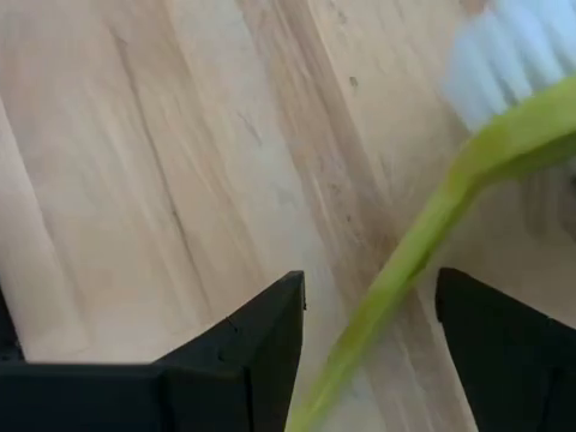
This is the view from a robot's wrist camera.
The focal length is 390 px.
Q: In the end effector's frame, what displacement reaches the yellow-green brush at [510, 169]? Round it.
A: The move is 0.03 m to the right, 0.03 m up and 0.01 m back.
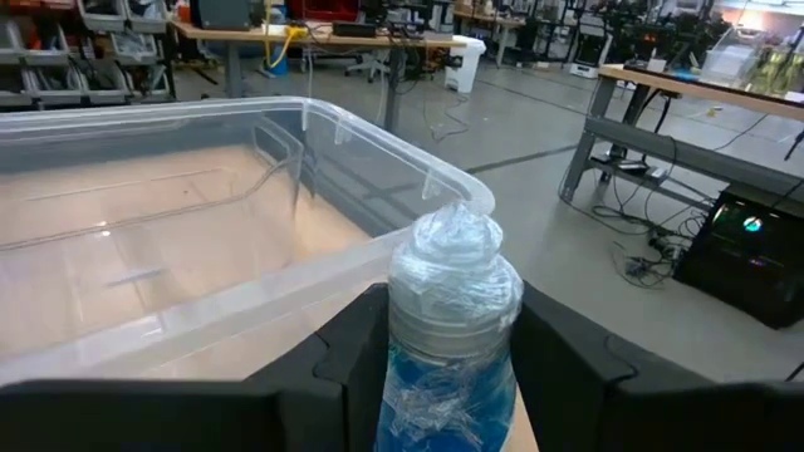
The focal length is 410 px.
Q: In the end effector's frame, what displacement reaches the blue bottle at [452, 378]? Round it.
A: The move is 0.00 m to the right, 0.01 m down and 0.02 m back.
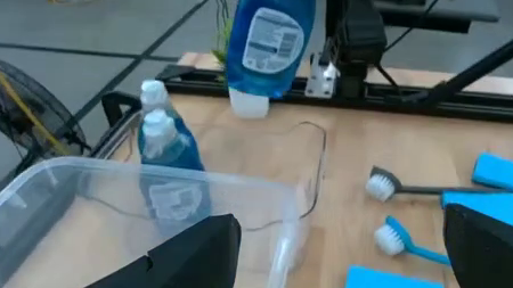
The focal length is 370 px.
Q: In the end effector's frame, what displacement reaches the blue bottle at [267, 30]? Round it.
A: The move is 0.04 m to the left, 0.05 m up and 0.25 m forward.
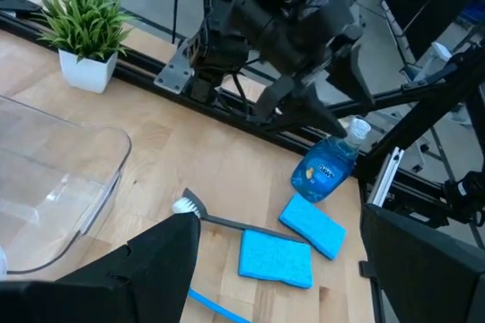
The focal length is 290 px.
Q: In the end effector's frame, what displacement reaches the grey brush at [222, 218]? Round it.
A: The move is 0.05 m to the left, 0.15 m down and 0.25 m forward.
